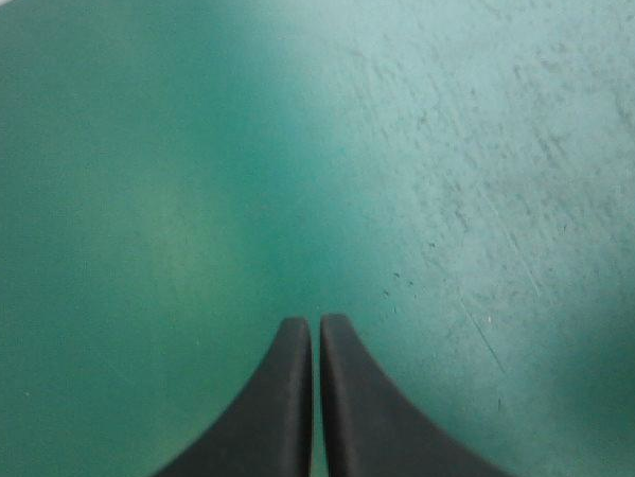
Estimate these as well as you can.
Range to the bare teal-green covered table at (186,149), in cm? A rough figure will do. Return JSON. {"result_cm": 41}
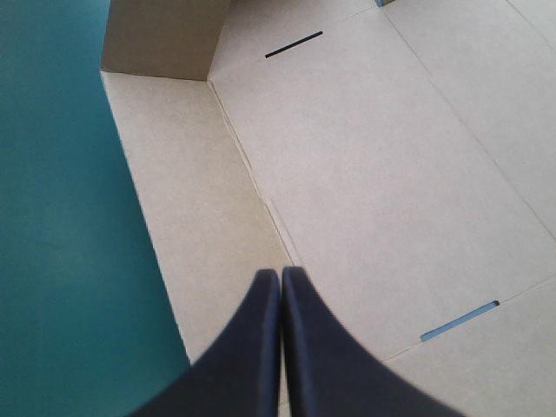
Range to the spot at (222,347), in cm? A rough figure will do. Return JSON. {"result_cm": 8}
